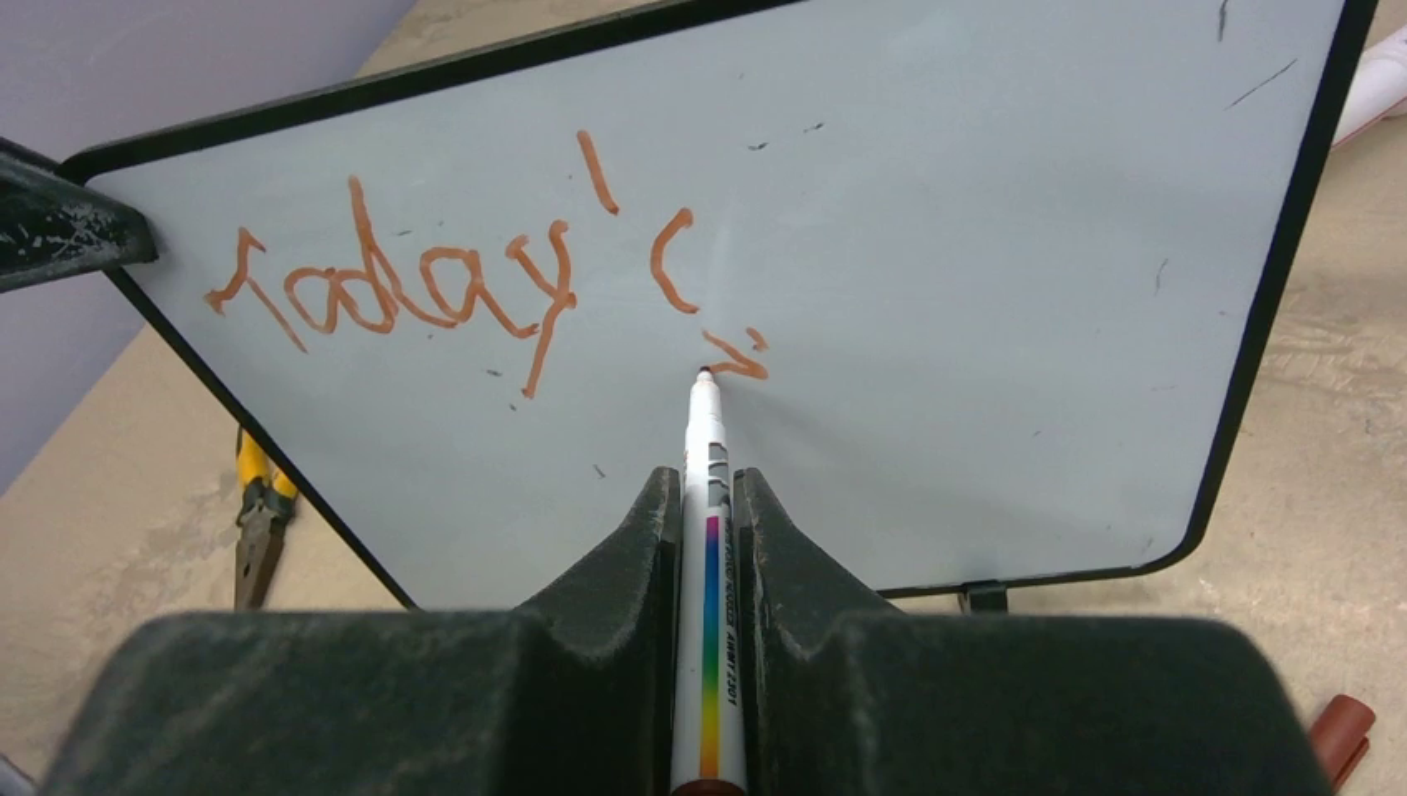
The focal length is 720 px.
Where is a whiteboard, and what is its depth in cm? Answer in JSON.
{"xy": [974, 178], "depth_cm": 16.1}
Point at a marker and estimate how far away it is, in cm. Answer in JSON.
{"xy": [705, 762], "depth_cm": 8.3}
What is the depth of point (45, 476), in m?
0.47
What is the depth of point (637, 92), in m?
0.15
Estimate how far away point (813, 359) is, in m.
0.20
